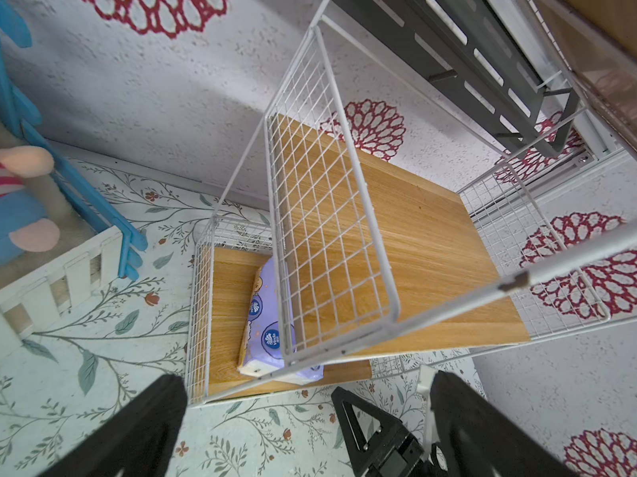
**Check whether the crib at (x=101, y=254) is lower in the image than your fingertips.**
No.

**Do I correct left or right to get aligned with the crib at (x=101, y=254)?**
Pretty sure it's left.

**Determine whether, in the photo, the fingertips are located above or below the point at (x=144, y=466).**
The fingertips appear above the point at (x=144, y=466) in the photo.

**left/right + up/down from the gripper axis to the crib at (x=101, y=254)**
Go 20.8 cm left and 4.4 cm down.

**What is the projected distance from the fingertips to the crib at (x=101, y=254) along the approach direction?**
Still 16.2 cm.

